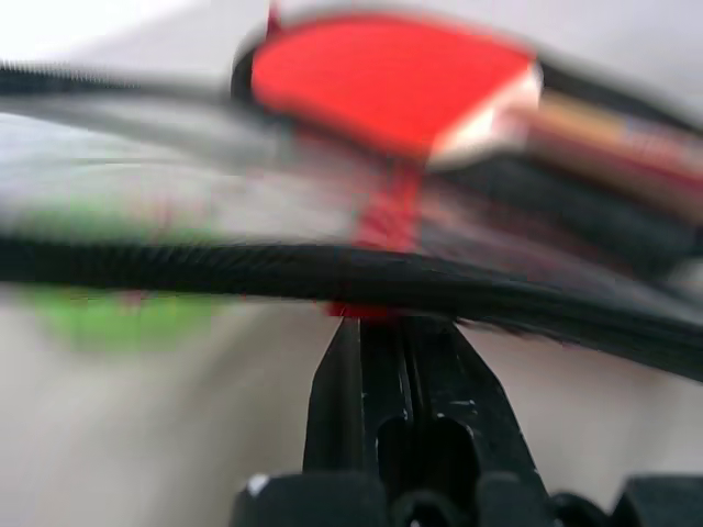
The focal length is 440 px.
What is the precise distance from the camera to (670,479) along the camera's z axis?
0.166ft

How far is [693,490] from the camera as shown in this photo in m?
0.049

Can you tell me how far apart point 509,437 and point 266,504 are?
0.034 meters

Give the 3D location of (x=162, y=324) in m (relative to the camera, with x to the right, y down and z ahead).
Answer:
(-0.063, 0.019, 0.144)

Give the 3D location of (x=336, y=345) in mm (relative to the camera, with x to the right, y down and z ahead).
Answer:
(-3, 14, 76)

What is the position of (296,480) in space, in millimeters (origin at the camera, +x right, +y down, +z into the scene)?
(-6, 25, 49)

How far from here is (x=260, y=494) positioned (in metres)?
0.047

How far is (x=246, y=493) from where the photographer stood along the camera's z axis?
0.158 feet

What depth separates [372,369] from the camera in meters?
0.067

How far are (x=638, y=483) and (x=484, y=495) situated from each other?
0.018 meters

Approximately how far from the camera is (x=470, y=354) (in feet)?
0.230

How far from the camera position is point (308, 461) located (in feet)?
0.206

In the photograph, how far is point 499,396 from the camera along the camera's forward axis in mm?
64

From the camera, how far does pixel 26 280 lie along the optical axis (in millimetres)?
82
